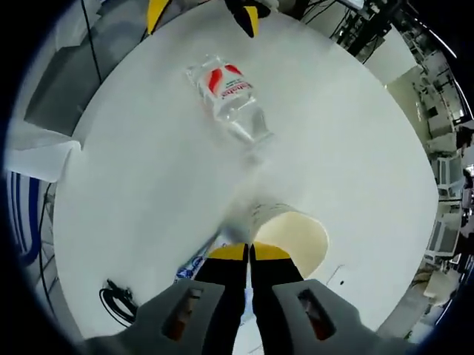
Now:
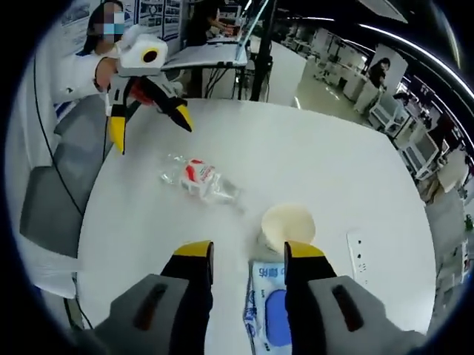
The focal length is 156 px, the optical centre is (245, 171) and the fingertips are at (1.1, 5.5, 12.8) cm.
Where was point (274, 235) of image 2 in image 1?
[265, 233]
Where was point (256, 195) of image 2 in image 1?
[283, 154]
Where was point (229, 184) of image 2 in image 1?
[261, 120]
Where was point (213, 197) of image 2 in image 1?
[228, 124]
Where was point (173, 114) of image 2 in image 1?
[238, 12]
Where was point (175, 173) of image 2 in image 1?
[199, 72]
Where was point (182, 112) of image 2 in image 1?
[250, 14]
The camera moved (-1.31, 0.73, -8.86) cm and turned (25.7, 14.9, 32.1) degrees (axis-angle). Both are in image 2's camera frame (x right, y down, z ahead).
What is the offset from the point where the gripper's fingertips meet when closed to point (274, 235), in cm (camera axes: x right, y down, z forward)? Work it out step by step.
Match in image 1: (265, 233)
Lens distortion: small
Corrected for the turn = (265, 233) rotated by (-25.7, -14.9, -32.1) degrees = (287, 314)
Shift in y = 314 - 235 = 79 px
Pixels from centre = 314 - 171 = 143 px
Depth = (focal length * move down - pixels from centre * move ahead) / shift = (156 * 0.73 - 143 * (-8.86)) / 79 = (113.88 - (-1266.98)) / 79 = 1380.86 / 79 = 17.5 cm
Right of the camera: about 3.4 cm
Down from the camera: about 7.7 cm
Offset = (right, down, depth) - fingertips = (3.4, 7.7, 17.5) - (1.1, 5.5, 12.8) = (2.3, 2.2, 4.7) cm
Is that point where the fingertips would close? no
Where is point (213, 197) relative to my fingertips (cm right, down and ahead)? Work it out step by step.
Match in image 1: (228, 124)
Lens distortion: small
Corrected for the turn = (228, 124) rotated by (-25.7, -14.9, -32.1) degrees = (182, 221)
Shift in x = 182 - 213 = -31 px
Pixels from centre = 182 - 245 = -63 px
Depth = (focal length * move right - pixels from centre * move ahead) / shift = (156 * (-1.31) - (-63) * (-8.86)) / (-31) = (-204.36 - 558.18) / (-31) = -762.54 / (-31) = 24.6 cm
Right of the camera: about -5.2 cm
Down from the camera: about 4.2 cm
Offset = (right, down, depth) - fingertips = (-5.2, 4.2, 24.6) - (1.1, 5.5, 12.8) = (-6.3, -1.3, 11.8) cm
Is that point where the fingertips would close? no
